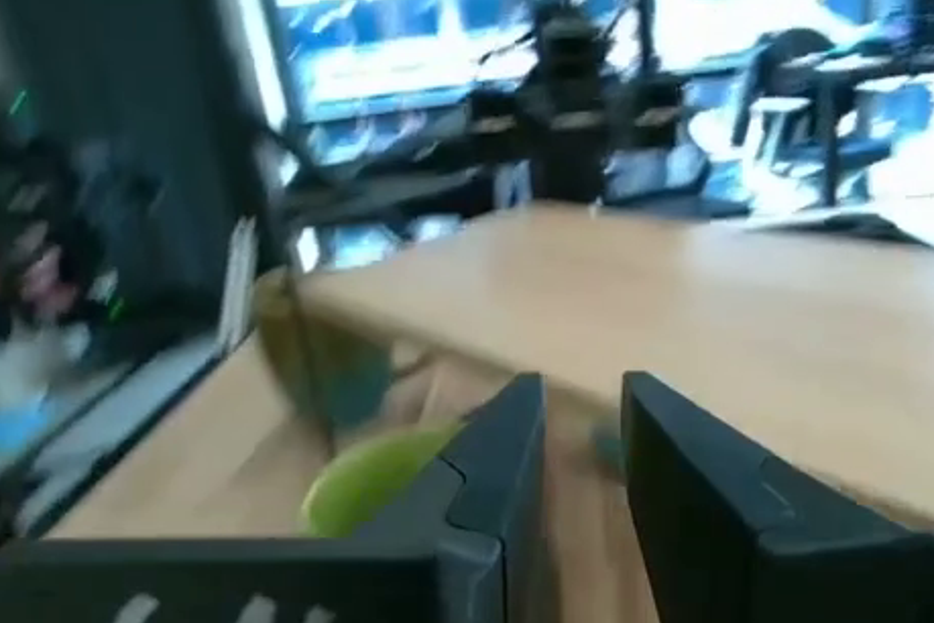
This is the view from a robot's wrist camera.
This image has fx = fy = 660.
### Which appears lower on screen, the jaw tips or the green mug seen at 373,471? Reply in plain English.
The green mug seen at 373,471 is lower in the 2D image.

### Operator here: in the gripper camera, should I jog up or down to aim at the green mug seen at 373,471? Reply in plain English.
Down from the camera's view.

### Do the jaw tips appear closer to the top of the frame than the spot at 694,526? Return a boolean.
True.

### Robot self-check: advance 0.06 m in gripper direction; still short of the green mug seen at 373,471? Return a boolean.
true

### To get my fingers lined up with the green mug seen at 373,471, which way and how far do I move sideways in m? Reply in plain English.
Estimate: 0.078 m to the left.

